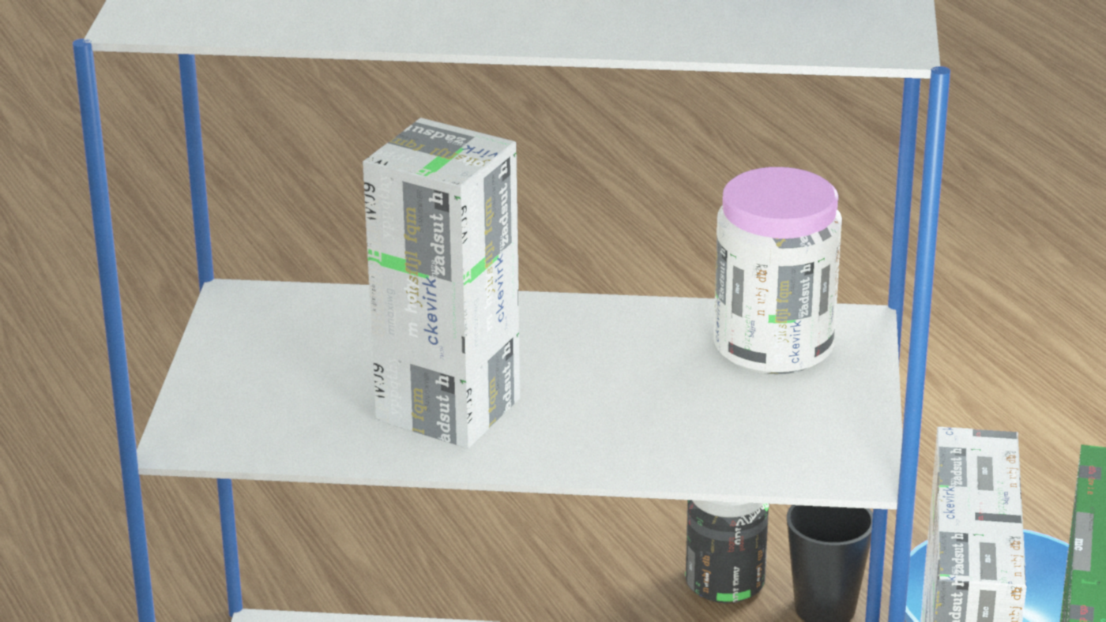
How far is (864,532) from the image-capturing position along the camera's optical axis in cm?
202.3

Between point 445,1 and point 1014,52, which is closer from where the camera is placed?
point 445,1

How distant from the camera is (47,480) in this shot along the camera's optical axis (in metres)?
2.21

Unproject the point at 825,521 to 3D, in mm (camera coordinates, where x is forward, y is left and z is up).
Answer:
(2044, -219, -169)

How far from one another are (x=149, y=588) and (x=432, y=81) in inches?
49.18

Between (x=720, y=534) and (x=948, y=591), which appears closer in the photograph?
(x=948, y=591)

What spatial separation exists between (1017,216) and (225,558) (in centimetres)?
98.7

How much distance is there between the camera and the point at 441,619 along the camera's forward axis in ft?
6.68

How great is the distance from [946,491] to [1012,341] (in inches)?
27.23

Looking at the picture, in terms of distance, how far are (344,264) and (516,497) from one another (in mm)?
438

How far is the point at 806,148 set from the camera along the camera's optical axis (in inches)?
107.84

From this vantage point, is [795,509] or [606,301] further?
[795,509]

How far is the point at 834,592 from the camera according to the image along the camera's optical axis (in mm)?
2009

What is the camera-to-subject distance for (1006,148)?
273.8cm

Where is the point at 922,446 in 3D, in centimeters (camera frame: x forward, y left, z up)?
(225.1, -32.6, -12.0)

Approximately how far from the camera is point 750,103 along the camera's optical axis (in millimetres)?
2832

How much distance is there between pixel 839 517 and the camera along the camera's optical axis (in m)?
2.04
